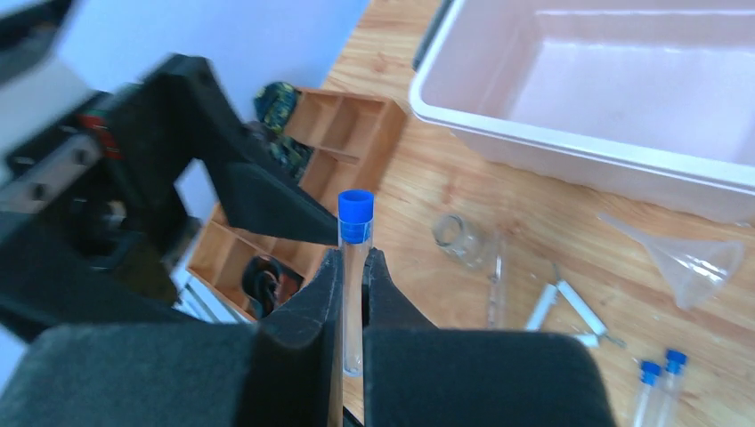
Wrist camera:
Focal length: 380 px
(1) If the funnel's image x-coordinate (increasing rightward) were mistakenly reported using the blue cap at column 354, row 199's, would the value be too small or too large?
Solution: too small
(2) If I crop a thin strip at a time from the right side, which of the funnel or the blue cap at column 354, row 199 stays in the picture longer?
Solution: the blue cap
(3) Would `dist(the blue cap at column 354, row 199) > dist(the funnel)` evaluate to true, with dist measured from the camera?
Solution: no
